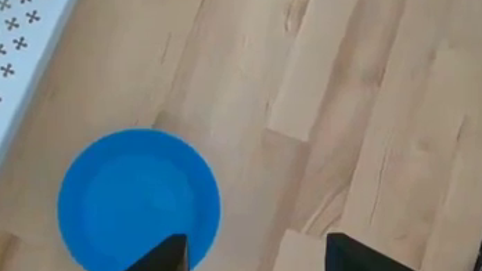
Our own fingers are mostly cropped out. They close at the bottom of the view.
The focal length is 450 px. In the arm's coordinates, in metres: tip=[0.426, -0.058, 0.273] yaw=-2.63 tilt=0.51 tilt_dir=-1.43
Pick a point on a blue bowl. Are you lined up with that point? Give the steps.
Blue bowl: at (140, 190)
Where the gripper would land: (168, 243)
Offset right in the picture ≈ -0.025 m
Offset up in the picture ≈ 0.046 m
Picture right, in the arm's axes = (cos(yaw), sin(yaw)) = (cos(-2.63), sin(-2.63)) = (-0.872, -0.490)
Picture up, in the arm's axes = (-sin(yaw), cos(yaw)) = (0.490, -0.872)
Move = offset right · picture right + offset up · picture up = -0.025 · (-0.872, -0.490) + 0.046 · (0.490, -0.872) = (0.044, -0.028) m
Target = tip + move = (0.426, -0.058) + (0.044, -0.028) = (0.470, -0.086) m
Distance to move = √(0.044² + (-0.028)²) = 0.052 m
Lined up (within 0.02 m)? 0.052 ≥ 0.02, so no
